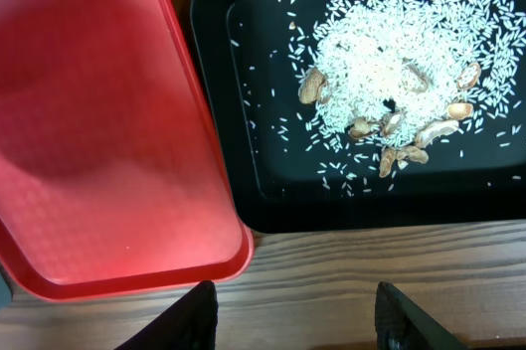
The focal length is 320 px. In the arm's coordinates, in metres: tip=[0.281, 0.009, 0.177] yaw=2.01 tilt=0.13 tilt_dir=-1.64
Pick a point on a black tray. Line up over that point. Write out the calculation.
Black tray: pixel (442, 193)
Going straight down, the gripper lands at: (322, 142)
Gap right in the image: about 0.101 m
Gap up in the image: about -0.039 m
Image right, in the arm's axes = (cos(yaw), sin(yaw)) = (cos(2.01), sin(2.01)) = (-0.425, 0.905)
Image up, in the arm's axes = (-sin(yaw), cos(yaw)) = (-0.905, -0.425)
Move = gap right * image right + gap up * image up = 0.101 * (-0.425, 0.905) + (-0.039) * (-0.905, -0.425) = (-0.008, 0.108) m
Target = tip + move = (0.281, 0.009) + (-0.008, 0.108) = (0.273, 0.117) m
Length of the move = sqrt((-0.008)^2 + 0.108^2) = 0.108 m
Lined up before the move (within 0.02 m)? 0.108 >= 0.02, so no
